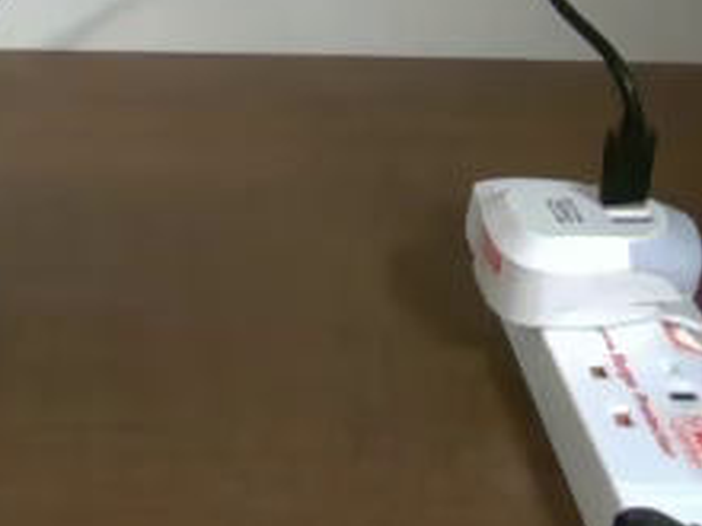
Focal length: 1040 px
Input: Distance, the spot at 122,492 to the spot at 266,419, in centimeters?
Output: 6.0 cm
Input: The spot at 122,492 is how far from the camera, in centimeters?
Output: 32.5 cm
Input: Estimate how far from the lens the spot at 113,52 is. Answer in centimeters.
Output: 60.4 cm
